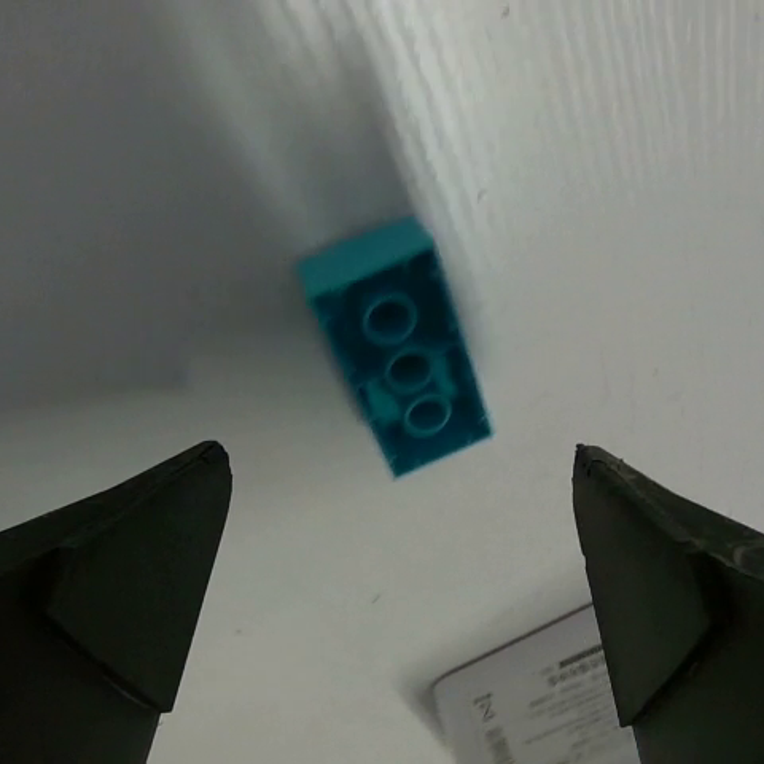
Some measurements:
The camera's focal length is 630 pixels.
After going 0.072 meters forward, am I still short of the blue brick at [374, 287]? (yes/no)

No.

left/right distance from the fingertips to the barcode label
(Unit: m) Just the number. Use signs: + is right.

+0.04

